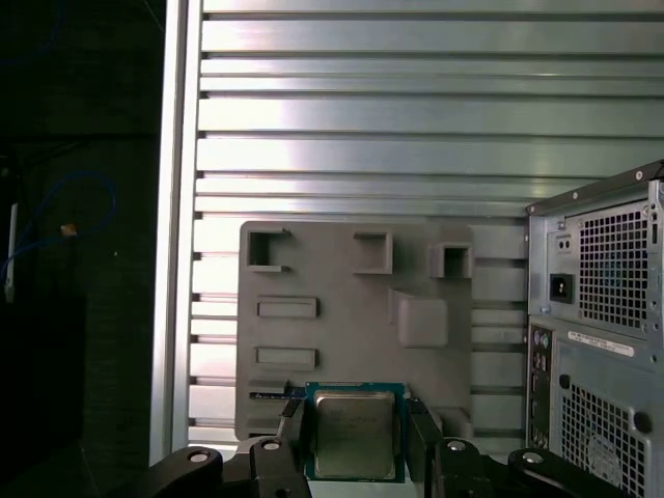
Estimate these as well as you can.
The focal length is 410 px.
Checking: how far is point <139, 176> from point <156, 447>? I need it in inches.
About 42.9 inches
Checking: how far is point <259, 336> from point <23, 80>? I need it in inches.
About 58.1 inches
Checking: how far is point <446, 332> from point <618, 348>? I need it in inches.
About 4.2 inches
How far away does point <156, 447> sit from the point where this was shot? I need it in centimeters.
About 39.2 centimeters
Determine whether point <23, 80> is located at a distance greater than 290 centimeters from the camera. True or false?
False
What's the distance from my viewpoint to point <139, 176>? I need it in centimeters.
About 128.9 centimeters
